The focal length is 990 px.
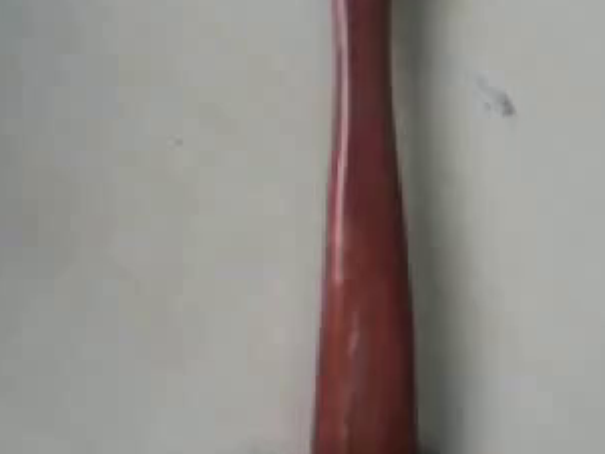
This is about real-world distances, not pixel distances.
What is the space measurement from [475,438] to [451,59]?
5.3 centimetres

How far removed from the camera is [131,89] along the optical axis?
0.13 m

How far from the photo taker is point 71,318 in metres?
0.13

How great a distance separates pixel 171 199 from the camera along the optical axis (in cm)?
13.2

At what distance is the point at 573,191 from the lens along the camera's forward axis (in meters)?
0.14

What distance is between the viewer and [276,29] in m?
0.14

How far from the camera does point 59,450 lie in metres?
0.13

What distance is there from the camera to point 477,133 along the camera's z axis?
0.451 ft

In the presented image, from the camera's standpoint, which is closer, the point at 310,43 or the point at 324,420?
the point at 324,420

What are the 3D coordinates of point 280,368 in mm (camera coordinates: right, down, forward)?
(-3, 19, 130)

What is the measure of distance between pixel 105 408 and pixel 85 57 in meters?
0.05

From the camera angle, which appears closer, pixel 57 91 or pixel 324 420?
pixel 324 420

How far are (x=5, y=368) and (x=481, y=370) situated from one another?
6.2 centimetres

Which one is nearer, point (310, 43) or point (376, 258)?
point (376, 258)

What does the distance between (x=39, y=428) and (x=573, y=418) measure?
7.0cm

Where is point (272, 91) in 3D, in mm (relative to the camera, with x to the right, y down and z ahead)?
(-4, -18, 136)

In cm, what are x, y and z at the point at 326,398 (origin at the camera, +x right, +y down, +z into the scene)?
(0.3, 2.0, 11.3)

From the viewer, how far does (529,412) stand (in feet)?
0.43

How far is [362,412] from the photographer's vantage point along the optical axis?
0.363 feet
